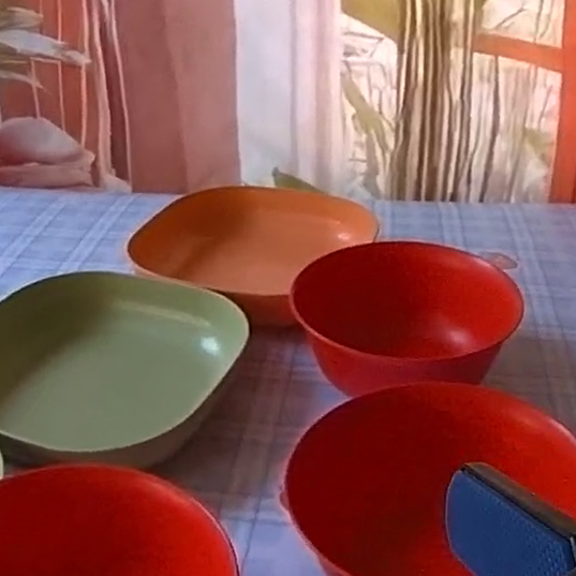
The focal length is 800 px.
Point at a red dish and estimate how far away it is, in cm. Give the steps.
Pixel: (384, 312)
Opposite edges: (301, 324), (523, 302)
Size in pixels = √((523 - 301)² + (324 - 302)²) = 223 px
True size ≈ 11.3 cm
Depth = focal length × true size / size in pixels = 800 × 11.3 / 223 = 40.5 cm
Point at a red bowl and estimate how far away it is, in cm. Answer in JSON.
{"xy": [366, 477], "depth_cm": 31.4}
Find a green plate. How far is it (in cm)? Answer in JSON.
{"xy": [86, 366], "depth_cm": 43.5}
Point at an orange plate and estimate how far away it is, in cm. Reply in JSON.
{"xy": [235, 240], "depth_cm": 56.1}
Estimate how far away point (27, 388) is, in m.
0.420
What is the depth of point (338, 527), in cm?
30.2
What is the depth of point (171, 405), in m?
0.399
